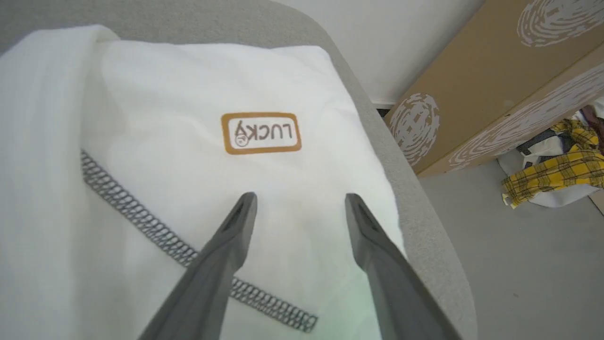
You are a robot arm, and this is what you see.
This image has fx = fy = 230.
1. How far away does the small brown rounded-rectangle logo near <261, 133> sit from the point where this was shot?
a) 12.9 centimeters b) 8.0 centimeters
a
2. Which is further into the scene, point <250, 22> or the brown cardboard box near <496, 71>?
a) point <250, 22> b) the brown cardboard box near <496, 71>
b
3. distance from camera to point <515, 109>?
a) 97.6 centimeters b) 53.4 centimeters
b
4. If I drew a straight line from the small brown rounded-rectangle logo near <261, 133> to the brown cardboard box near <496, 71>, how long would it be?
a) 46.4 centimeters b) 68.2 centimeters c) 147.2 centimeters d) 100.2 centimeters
b
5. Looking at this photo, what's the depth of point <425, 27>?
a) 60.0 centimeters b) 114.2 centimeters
a
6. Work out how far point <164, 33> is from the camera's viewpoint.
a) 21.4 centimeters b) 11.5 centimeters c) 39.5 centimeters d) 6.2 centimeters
a
